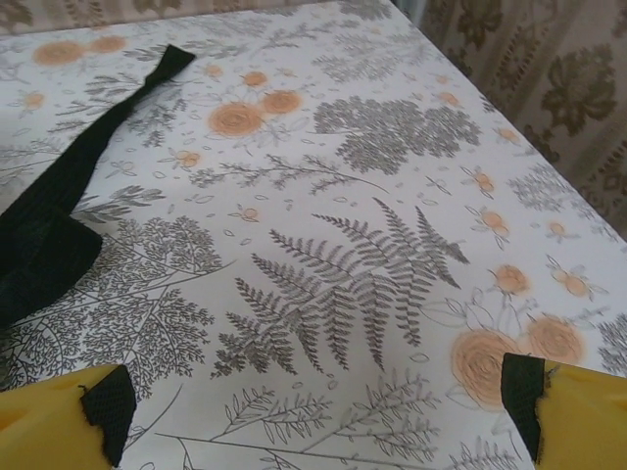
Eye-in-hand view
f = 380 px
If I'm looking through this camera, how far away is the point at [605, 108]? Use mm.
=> 288 millimeters.
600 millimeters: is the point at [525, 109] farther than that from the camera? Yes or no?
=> No.
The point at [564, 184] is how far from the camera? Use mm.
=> 273 millimeters.
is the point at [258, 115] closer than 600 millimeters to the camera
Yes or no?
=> Yes.
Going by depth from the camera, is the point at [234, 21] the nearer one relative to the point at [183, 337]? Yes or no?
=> No.
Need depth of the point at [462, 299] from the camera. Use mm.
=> 214 millimeters.
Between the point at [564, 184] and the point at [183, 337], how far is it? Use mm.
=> 273 millimeters.
